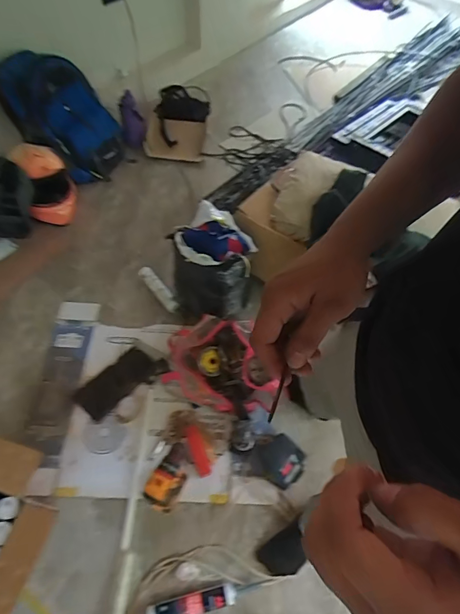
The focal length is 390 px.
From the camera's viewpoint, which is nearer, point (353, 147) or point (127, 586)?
point (127, 586)

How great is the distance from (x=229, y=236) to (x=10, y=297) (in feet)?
3.117

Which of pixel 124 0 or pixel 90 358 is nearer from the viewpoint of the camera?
pixel 90 358

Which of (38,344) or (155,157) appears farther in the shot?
(155,157)

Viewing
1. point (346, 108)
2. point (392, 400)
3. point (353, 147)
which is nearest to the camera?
point (392, 400)

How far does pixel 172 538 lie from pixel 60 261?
1.108 metres

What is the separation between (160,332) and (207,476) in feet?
1.724

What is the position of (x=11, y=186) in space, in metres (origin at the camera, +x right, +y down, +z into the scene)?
(-0.839, -0.461, 1.488)

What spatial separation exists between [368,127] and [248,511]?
6.267 ft

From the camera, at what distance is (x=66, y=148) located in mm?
1752

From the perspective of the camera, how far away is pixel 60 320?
142.7 cm

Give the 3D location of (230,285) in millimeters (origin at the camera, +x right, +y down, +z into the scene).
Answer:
(2, -71, 1292)

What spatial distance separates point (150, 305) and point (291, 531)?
34.51 inches

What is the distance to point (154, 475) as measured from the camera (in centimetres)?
95.3

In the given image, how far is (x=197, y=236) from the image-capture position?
4.153 ft

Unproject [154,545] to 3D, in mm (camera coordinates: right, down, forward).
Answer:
(-210, 659, 1074)

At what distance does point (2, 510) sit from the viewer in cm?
90.9

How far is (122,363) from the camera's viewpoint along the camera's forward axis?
4.302 feet

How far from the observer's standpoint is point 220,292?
4.238 ft

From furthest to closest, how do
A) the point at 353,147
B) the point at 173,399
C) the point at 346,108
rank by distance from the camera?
the point at 346,108
the point at 353,147
the point at 173,399

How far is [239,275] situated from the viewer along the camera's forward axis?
128.4 centimetres

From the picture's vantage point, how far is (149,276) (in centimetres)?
152.1

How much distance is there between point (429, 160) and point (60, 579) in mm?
1239
